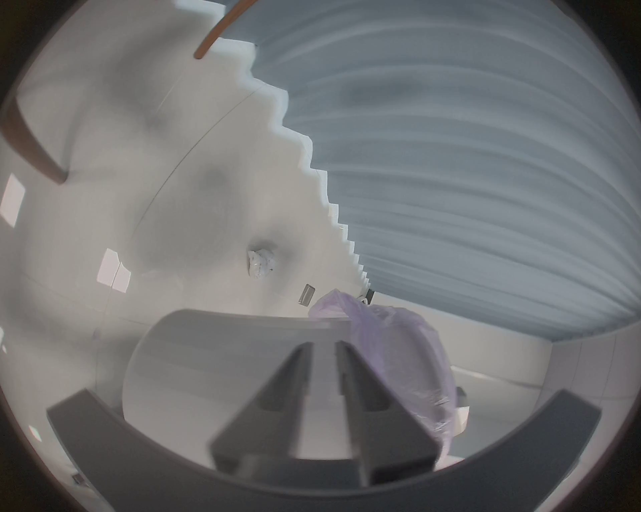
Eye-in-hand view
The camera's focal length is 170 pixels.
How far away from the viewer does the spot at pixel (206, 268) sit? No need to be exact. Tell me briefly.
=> Relative to the camera, the spot at pixel (206, 268) sits at a depth of 45 cm.
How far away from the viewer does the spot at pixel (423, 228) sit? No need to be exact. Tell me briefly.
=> Relative to the camera, the spot at pixel (423, 228) sits at a depth of 75 cm.
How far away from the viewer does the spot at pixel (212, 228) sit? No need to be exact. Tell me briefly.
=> Relative to the camera, the spot at pixel (212, 228) sits at a depth of 44 cm.
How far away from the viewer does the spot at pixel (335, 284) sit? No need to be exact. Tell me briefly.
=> Relative to the camera, the spot at pixel (335, 284) sits at a depth of 128 cm.
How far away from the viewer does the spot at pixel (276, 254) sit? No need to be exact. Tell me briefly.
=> Relative to the camera, the spot at pixel (276, 254) sits at a depth of 69 cm.
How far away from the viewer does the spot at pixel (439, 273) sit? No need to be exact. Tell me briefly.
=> Relative to the camera, the spot at pixel (439, 273) sits at a depth of 103 cm.
